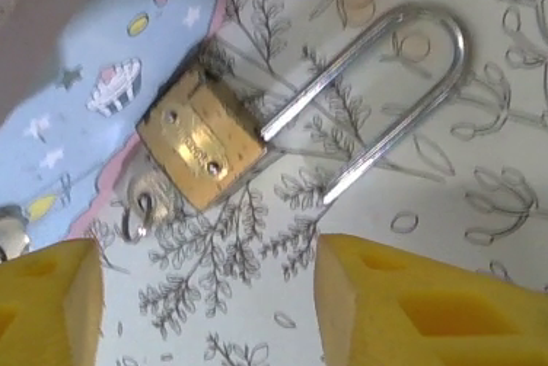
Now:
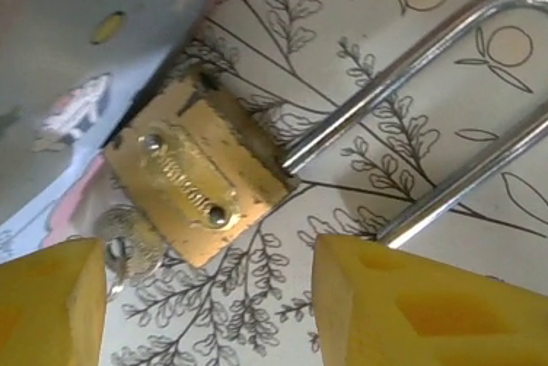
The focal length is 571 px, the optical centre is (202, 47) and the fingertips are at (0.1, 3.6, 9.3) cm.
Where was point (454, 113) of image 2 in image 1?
[380, 95]
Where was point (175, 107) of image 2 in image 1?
[186, 91]
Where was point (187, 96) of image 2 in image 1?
[194, 84]
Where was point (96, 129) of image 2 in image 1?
[132, 106]
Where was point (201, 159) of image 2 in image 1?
[203, 127]
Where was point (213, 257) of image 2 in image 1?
[211, 203]
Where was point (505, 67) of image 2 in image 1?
[412, 62]
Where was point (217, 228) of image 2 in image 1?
[213, 177]
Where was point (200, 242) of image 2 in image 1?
[201, 188]
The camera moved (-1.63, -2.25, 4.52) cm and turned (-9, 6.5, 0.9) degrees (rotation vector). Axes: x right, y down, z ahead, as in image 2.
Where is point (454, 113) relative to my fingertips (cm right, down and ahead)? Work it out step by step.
Match in image 1: (380, 95)
Lens distortion: small
Without the rotation = (380, 95) rotated by (9, -6.5, -0.9) degrees = (311, 3)
Shift in x = 311 - 454 = -143 px
Pixels from centre = 311 - 202 = 109 px
Depth = (focal length · move right - pixels from centre · move ahead) / shift = (571 · (-1.63) - 109 · 4.52) / (-143) = (-930.73 - 492.68) / (-143) = -1423.41 / (-143) = 10.0 cm
Right of the camera = (x - centre x) · depth / focal length = (454 - 202) · 10.0 / 571 = 4.4 cm
Down from the camera = (y - centre y) · depth / focal length = (113 - 47) · 10.0 / 571 = 1.2 cm
From the fingertips = (right, down, depth) - fingertips = (4.4, 1.2, 10.0) - (0.1, 3.6, 9.3) = (4.3, -2.4, 0.7) cm
Would closing now pinch that exact spot? no
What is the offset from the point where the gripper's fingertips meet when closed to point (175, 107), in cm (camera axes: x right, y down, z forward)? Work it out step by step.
Match in image 1: (186, 91)
Lens distortion: small
Without the rotation = (186, 91) rotated by (9, -6.5, -0.9) degrees = (121, 2)
Shift in y = 2 - 107 = -105 px
Pixels from centre = 2 - 47 = -45 px
Depth = (focal length · move down - pixels from centre · move ahead) / shift = (571 · (-2.25) - (-45) · 4.52) / (-105) = (-1284.75 - (-203.4)) / (-105) = -1081.35 / (-105) = 10.3 cm
Right of the camera = (x - centre x) · depth / focal length = (175 - 202) · 10.3 / 571 = -0.5 cm
Down from the camera = (y - centre y) · depth / focal length = (107 - 47) · 10.3 / 571 = 1.1 cm
From the fingertips = (right, down, depth) - fingertips = (-0.5, 1.1, 10.3) - (0.1, 3.6, 9.3) = (-0.6, -2.5, 1.0) cm
Would closing now pinch that exact spot? no
